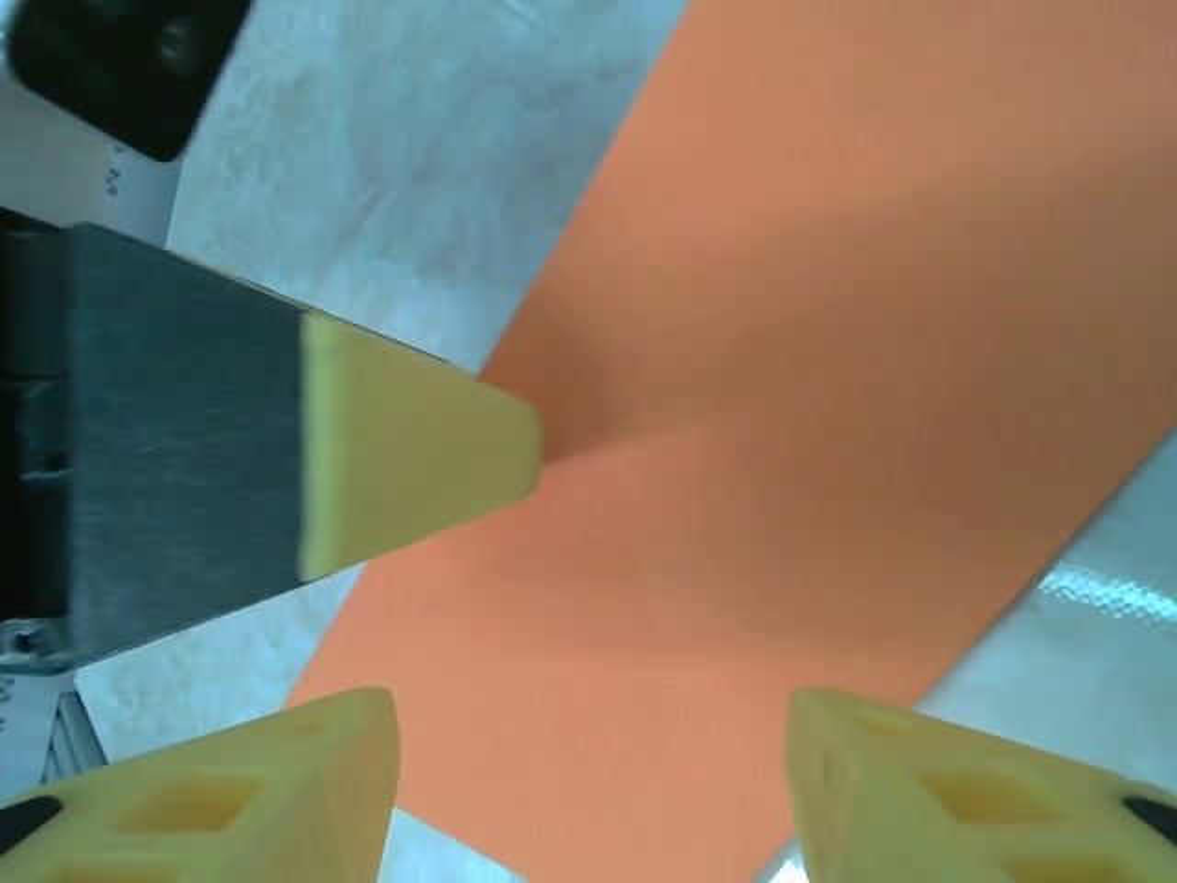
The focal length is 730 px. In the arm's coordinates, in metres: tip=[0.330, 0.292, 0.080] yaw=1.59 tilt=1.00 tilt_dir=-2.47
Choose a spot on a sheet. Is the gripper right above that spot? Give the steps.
Sheet: pixel (793, 550)
Going straight down, the gripper lands at: (832, 698)
Gap right in the picture ≈ 0.005 m (measured in the arm's xy plane; from this camera angle, the point appears left of the landing spot)
Gap up in the picture ≈ 0.027 m
Picture right, in the arm's axes = (cos(yaw), sin(yaw)) = (cos(1.59), sin(1.59)) = (-0.019, 1.000)
Picture up, in the arm's axes = (-sin(yaw), cos(yaw)) = (-1.000, -0.019)
Move = gap right × picture right + gap up × picture up = 0.005 × (-0.019, 1.000) + 0.027 × (-1.000, -0.019) = (-0.027, 0.004) m
New position = tip + move = (0.330, 0.292) + (-0.027, 0.004) = (0.303, 0.296) m
Length of the move = √((-0.027)² + 0.004²) = 0.027 m
Lined up (within 0.02 m)? 0.027 ≥ 0.02, so no
